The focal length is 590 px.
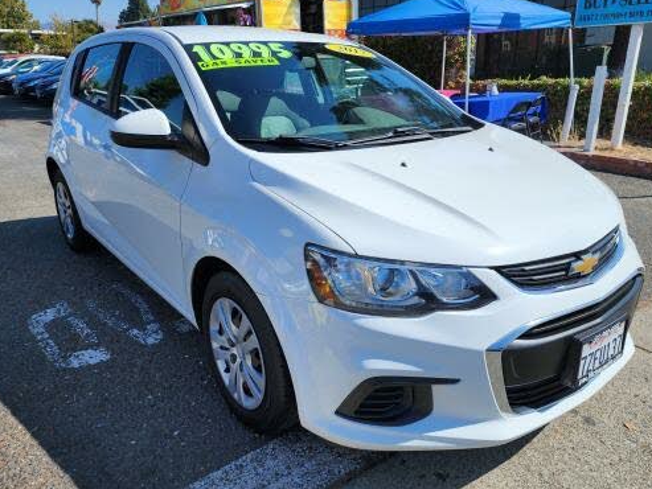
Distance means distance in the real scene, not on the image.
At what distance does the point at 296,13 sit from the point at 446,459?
12433 mm

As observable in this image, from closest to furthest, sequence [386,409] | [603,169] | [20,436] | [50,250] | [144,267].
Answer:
1. [386,409]
2. [20,436]
3. [144,267]
4. [50,250]
5. [603,169]

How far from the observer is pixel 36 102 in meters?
20.5

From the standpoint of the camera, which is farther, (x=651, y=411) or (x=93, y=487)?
(x=651, y=411)

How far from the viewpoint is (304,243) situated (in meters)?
2.09

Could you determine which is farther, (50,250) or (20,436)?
(50,250)

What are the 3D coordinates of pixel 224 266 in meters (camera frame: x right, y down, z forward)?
(-0.44, 0.09, 2.53)

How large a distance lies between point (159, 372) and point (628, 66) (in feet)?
26.6

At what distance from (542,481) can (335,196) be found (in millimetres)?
1407

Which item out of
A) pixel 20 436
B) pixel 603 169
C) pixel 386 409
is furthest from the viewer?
pixel 603 169

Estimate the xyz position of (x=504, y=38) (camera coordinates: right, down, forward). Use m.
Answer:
(7.20, -8.30, 23.68)

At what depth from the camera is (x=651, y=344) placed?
3.40 meters

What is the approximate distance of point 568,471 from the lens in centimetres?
241

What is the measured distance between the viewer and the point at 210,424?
2707 millimetres

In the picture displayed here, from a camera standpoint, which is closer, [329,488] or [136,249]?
[329,488]

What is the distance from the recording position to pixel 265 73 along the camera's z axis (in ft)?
10.1

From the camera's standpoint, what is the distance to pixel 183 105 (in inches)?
114

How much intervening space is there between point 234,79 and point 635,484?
2.53 m

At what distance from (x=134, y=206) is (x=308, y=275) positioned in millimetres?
1643

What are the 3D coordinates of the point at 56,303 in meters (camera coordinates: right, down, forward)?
(-1.83, 0.40, 3.99)

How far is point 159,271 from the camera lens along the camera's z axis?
3.20 m

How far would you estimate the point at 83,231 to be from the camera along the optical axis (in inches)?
183

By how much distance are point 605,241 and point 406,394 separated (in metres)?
1.03
